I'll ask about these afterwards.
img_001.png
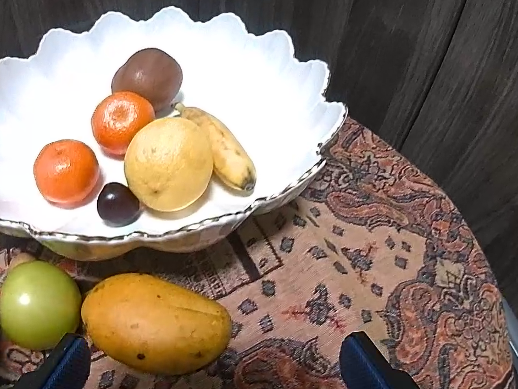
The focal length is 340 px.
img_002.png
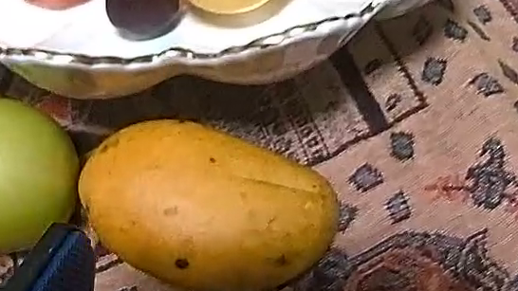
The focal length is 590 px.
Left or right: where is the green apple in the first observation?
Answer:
Left
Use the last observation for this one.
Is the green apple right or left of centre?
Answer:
Left
